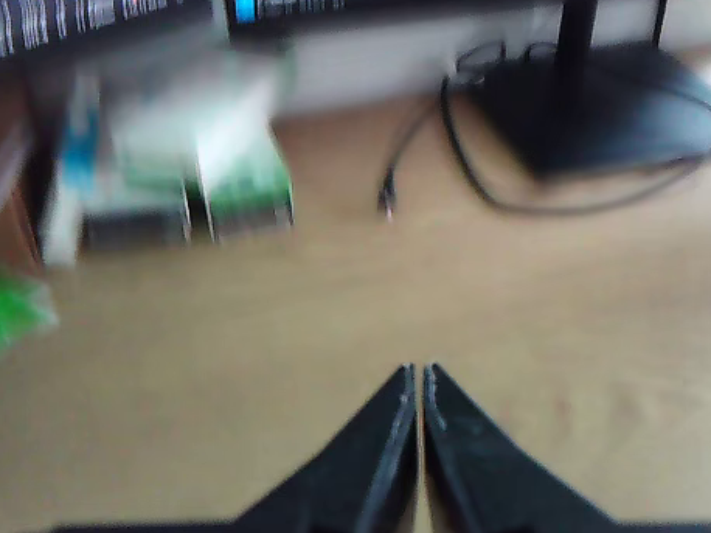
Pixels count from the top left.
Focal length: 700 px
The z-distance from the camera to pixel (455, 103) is 548 mm.
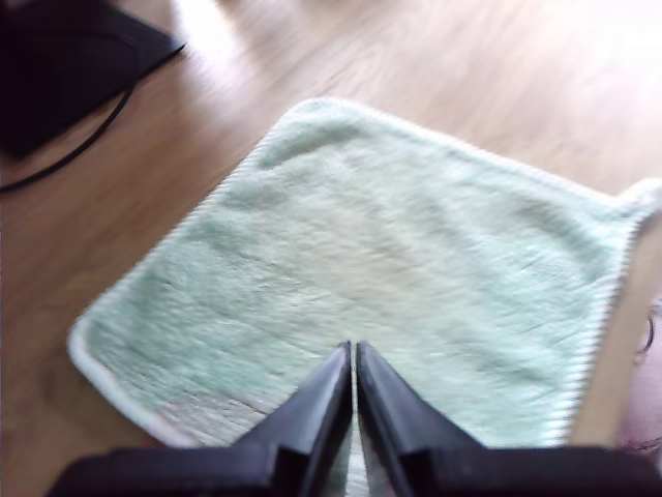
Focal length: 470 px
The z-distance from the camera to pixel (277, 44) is 451 mm.
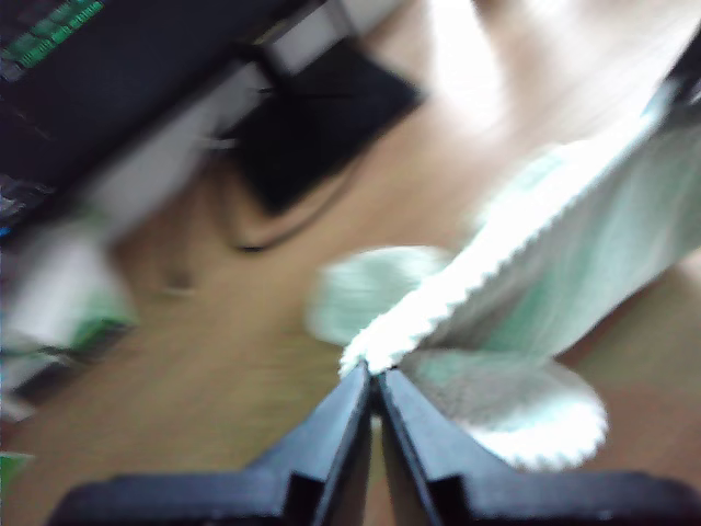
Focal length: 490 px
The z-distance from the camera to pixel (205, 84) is 411 mm.
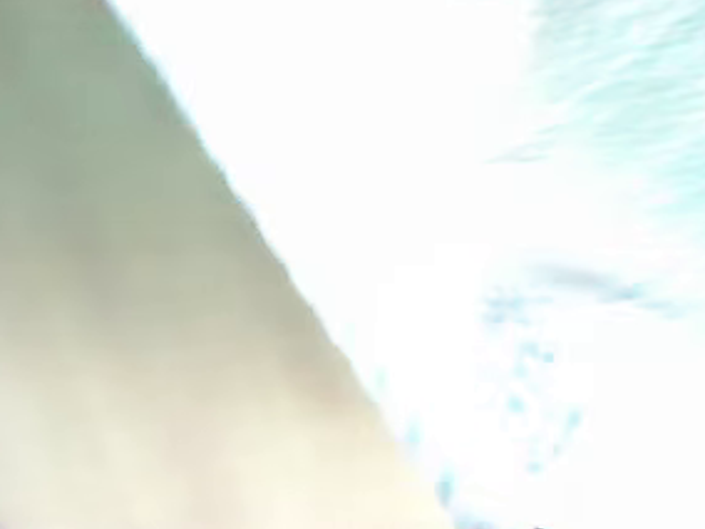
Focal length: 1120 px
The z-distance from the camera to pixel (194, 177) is 283 mm.
